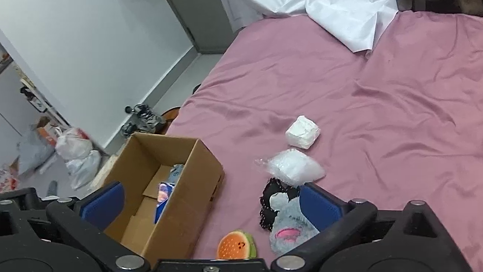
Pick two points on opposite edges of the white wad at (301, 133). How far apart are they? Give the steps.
Real size ≈ 4.4 cm
Opposite edges: (291, 124), (313, 144)
Size in the image = sqrt((313 - 291)^2 + (144 - 124)^2) = 30 px
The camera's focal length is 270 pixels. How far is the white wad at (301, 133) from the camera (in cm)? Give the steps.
Depth = focal length * real size / size in the image = 270 * 4.4 / 30 = 39.6 cm
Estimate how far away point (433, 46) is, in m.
0.371
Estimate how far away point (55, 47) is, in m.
1.179
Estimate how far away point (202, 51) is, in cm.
183.7
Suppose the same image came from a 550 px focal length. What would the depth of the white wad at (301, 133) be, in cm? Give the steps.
Depth = focal length * real size / size in the image = 550 * 4.4 / 30 = 80.7 cm
